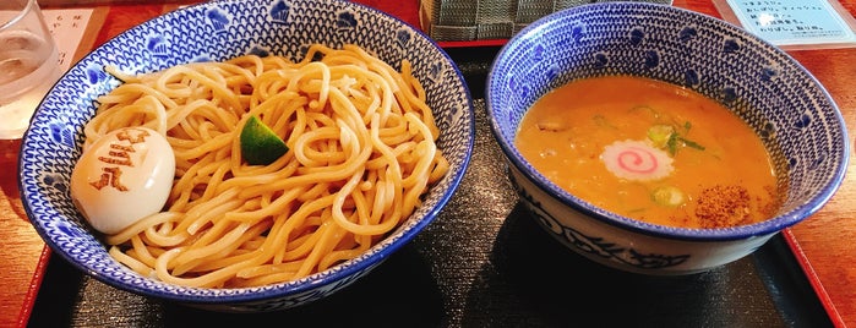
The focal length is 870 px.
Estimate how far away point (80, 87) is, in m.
0.48
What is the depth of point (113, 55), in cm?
50.1
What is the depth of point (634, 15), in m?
0.50
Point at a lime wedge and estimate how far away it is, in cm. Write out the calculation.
Position in the image: (261, 143)
Opposite edges: (246, 121), (273, 160)
Apparent size = sqrt((273 - 246)^2 + (160 - 121)^2) = 47 px
True size: about 2.5 cm
Distance from the camera = focal length * true size / apparent size = 870 * 2.5 / 47 = 46.3 cm
